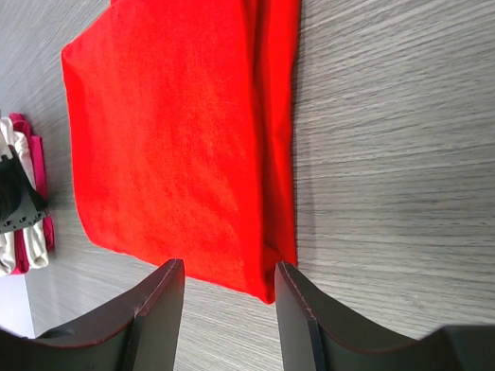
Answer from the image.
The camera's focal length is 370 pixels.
Tell the distance of the fingers tips to the red cloth @ 179,83.
124 mm
